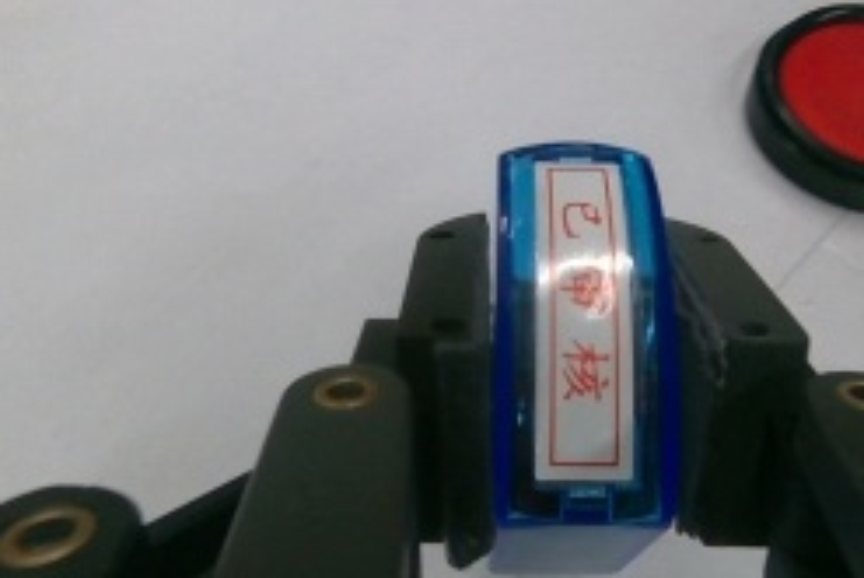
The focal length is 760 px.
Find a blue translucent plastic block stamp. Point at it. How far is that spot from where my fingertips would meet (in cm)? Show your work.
Where the fingertips would meet: pixel (547, 321), depth ≈ 10.8 cm
Blue translucent plastic block stamp: pixel (582, 292), depth ≈ 9.7 cm
Forward = object depth − fingertip depth = 9.7 − 10.8 = -1.1 cm
Right of the fingertips ≈ 0.4 cm
Down from the fingertips ≈ -0.3 cm
Distance = √(forward² + right² + down²) = √((-1.1)² + 0.4² + (-0.3)²) = 1.2 cm
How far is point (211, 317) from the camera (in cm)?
19.0
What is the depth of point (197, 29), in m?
0.235
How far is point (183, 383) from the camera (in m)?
0.181
